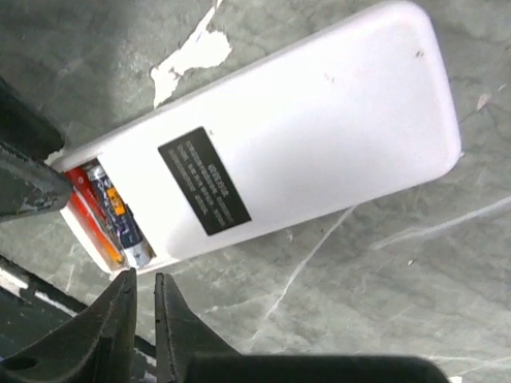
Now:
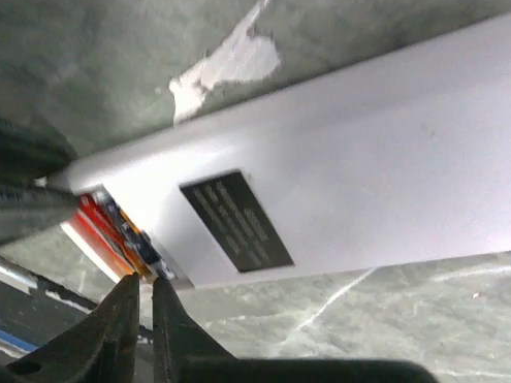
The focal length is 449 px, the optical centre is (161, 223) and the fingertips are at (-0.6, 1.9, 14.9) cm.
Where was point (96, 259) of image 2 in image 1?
[88, 245]
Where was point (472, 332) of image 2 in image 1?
[416, 307]
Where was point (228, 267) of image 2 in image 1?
[198, 230]
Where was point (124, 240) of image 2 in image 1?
[110, 221]
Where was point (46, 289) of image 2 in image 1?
[36, 290]
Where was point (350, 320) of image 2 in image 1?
[310, 302]
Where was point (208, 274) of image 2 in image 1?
[182, 241]
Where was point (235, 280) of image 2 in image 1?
[205, 244]
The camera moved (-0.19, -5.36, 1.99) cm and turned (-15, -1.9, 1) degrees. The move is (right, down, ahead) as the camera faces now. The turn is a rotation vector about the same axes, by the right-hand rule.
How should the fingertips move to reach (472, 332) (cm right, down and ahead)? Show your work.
Match in image 1: (416, 307)
Lens distortion: small
Without the rotation = (416, 307) rotated by (15, 1.9, -1) degrees = (433, 184)
Parallax in y = 184 - 332 = -148 px
Pixels from centre = 184 - 223 = -39 px
Depth = (focal length × move down - pixels from centre × move ahead) / parallax = (449 × (-5.36) - (-39) × 1.99) / (-148) = (-2406.64 - (-77.61)) / (-148) = -2329.03 / (-148) = 15.7 cm
Right of the camera ≈ 11.0 cm
Down from the camera ≈ 3.9 cm
From the fingertips = (right, down, depth) - fingertips = (11.0, 3.9, 15.7) - (-0.6, 1.9, 14.9) = (11.6, 2.0, 0.8) cm
Between the fingers? no
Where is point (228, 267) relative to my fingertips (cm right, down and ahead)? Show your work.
Match in image 1: (198, 230)
Lens distortion: small
Without the rotation = (198, 230) rotated by (15, 1.9, -1) degrees = (214, 109)
Parallax in y = 109 - 267 = -158 px
Pixels from centre = 109 - 223 = -114 px
Depth = (focal length × move down - pixels from centre × move ahead) / parallax = (449 × (-5.36) - (-114) × 1.99) / (-158) = (-2406.64 - (-226.86)) / (-158) = -2179.78 / (-158) = 13.8 cm
Right of the camera = (x - centre x) × depth / focal length = (228 - 161) × 13.8 / 449 = 2.1 cm
Down from the camera = (y - centre y) × depth / focal length = (267 - 223) × 13.8 / 449 = 1.4 cm
From the fingertips = (right, down, depth) - fingertips = (2.1, 1.4, 13.8) - (-0.6, 1.9, 14.9) = (2.7, -0.5, -1.1) cm
Between the fingers? maybe
